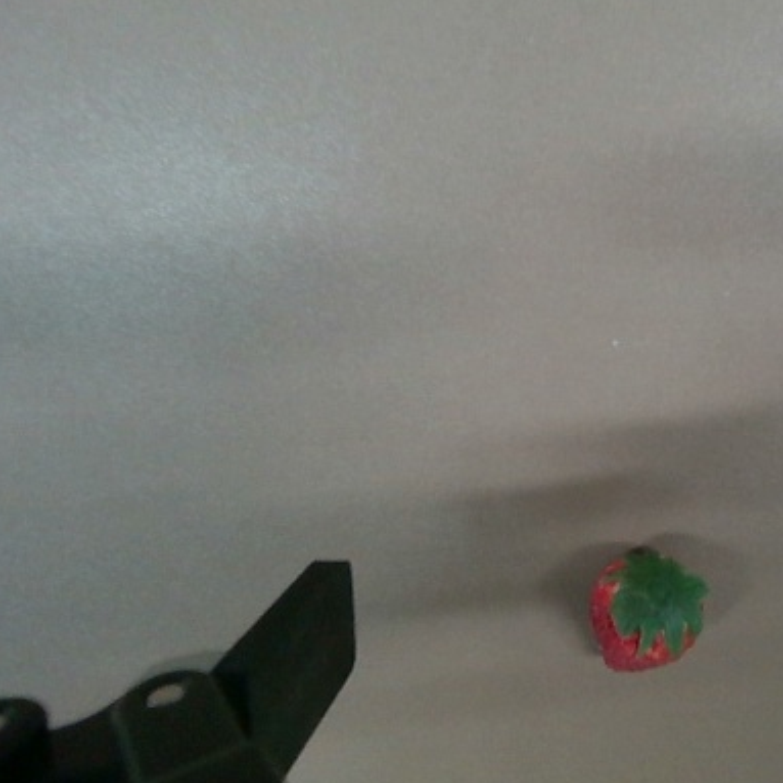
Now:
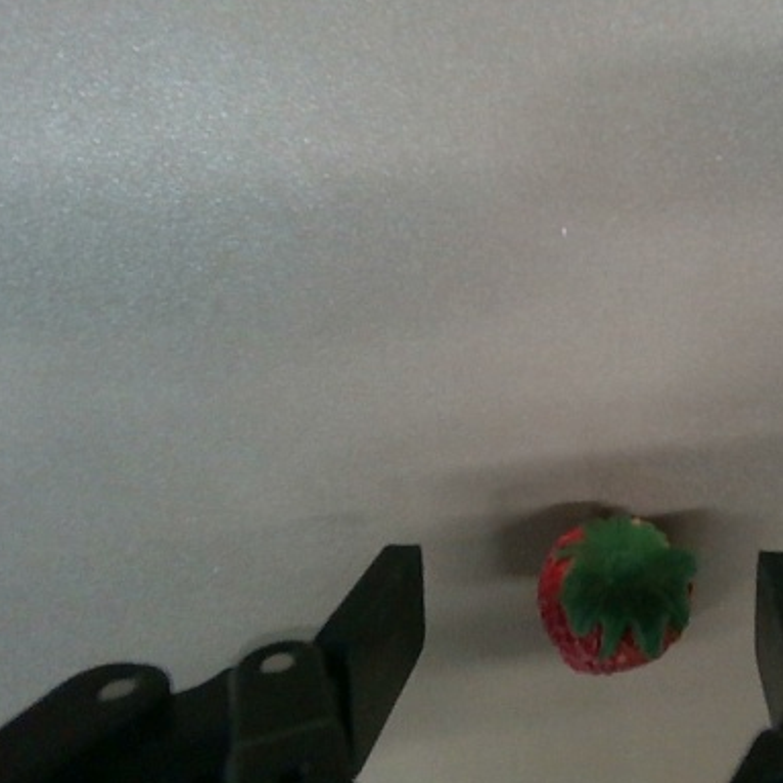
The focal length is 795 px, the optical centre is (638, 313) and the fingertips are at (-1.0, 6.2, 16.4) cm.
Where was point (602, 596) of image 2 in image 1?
[642, 607]
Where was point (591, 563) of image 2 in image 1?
[633, 584]
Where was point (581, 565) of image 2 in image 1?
[626, 586]
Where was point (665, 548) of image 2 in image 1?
[689, 565]
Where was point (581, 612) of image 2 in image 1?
[626, 620]
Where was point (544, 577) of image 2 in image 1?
[595, 594]
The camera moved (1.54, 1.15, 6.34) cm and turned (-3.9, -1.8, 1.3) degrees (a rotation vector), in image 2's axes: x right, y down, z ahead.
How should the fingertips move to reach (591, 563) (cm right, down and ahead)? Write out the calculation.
Same point in image 1: (633, 584)
Lens distortion: small
Corrected for the turn = (633, 584) rotated by (3.9, 1.8, -1.3) degrees = (663, 525)
Shift in x = 663 − 591 = 72 px
Pixels from centre = 663 − 638 = 25 px
Depth = (focal length × move right − pixels from centre × move ahead) ÷ shift = (795 × 1.54 − 25 × 6.34) ÷ 72 = (1224.3 − 158.5) ÷ 72 = 1065.8 ÷ 72 = 14.8 cm
Right of the camera = (x − centre x) × depth ÷ focal length = (591 − 638) × 14.8 ÷ 795 = -0.9 cm
Down from the camera = (y − centre y) × depth ÷ focal length = (563 − 313) × 14.8 ÷ 795 = 4.7 cm
Offset = (right, down, depth) − fingertips = (-0.9, 4.7, 14.8) − (-1.0, 6.2, 16.4) = (0.1, -1.5, -1.6) cm
Would the fingertips close on that exact spot? maybe
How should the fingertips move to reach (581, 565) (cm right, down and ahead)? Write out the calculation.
Same point in image 1: (626, 586)
Lens distortion: small
Corrected for the turn = (626, 586) rotated by (3.9, 1.8, -1.3) degrees = (656, 527)
Shift in x = 656 − 581 = 75 px
Pixels from centre = 656 − 638 = 18 px
Depth = (focal length × move right − pixels from centre × move ahead) ÷ shift = (795 × 1.54 − 18 × 6.34) ÷ 75 = (1224.3 − 114.12) ÷ 75 = 1110.18 ÷ 75 = 14.8 cm
Right of the camera = (x − centre x) × depth ÷ focal length = (581 − 638) × 14.8 ÷ 795 = -1.1 cm
Down from the camera = (y − centre y) × depth ÷ focal length = (565 − 313) × 14.8 ÷ 795 = 4.7 cm
Offset = (right, down, depth) − fingertips = (-1.1, 4.7, 14.8) − (-1.0, 6.2, 16.4) = (-0.1, -1.5, -1.6) cm
Would the fingertips close on that exact spot? maybe
